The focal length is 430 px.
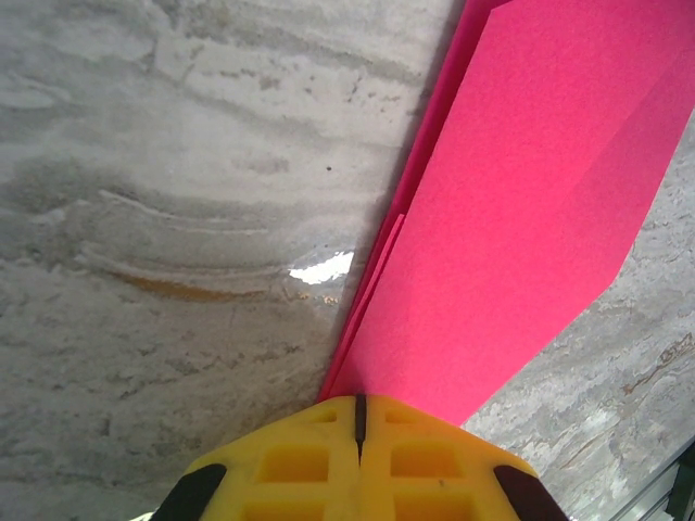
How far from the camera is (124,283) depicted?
0.062 meters

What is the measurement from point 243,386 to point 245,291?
1.9 cm

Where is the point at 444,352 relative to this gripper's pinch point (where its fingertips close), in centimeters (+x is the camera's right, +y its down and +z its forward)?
(2.1, -1.3, 1.0)

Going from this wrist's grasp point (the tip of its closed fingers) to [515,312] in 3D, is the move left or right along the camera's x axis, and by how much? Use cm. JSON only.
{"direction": "right", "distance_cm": 4.2}

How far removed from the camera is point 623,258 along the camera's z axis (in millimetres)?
136

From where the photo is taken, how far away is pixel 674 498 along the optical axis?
265mm

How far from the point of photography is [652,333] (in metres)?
0.167

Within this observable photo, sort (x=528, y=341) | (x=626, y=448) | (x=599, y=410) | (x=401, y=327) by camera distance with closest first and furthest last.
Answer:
(x=401, y=327) → (x=528, y=341) → (x=599, y=410) → (x=626, y=448)

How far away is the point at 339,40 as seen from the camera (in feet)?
0.219

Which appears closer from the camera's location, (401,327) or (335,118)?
(335,118)

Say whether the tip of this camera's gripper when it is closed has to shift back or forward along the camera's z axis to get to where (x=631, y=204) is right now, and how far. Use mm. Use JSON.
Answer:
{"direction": "forward", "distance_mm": 35}

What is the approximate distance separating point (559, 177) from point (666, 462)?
0.223 m

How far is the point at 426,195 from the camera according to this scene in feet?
0.277

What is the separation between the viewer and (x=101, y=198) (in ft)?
0.186

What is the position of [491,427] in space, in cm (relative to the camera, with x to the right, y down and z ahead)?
(4.1, 5.0, 12.6)

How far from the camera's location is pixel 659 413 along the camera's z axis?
0.202 m

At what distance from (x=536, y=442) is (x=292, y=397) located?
4.03 inches

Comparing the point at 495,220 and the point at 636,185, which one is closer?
the point at 495,220

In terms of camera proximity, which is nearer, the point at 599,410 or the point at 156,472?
the point at 156,472

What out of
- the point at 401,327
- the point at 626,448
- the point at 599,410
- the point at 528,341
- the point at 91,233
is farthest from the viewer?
the point at 626,448

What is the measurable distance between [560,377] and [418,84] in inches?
4.32

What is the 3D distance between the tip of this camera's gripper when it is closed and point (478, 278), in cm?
4.3

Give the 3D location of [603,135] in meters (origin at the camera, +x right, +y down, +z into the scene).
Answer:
(0.064, -0.032, 0.109)

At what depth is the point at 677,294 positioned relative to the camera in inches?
6.63

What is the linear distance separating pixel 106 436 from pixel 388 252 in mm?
58

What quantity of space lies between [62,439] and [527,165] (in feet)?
0.338

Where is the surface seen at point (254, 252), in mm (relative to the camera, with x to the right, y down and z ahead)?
(-16, -1, 71)
